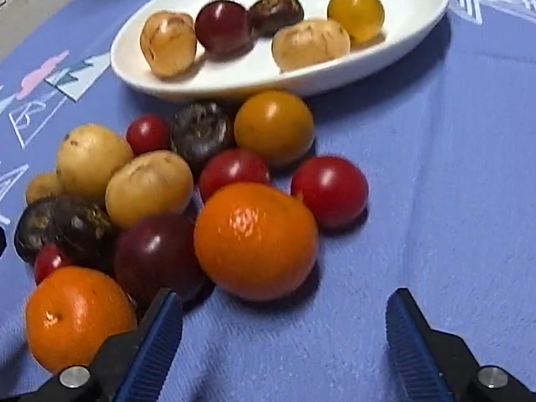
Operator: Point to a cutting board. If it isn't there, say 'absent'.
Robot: absent
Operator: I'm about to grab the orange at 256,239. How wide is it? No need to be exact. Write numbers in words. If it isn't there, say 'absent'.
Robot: four centimetres
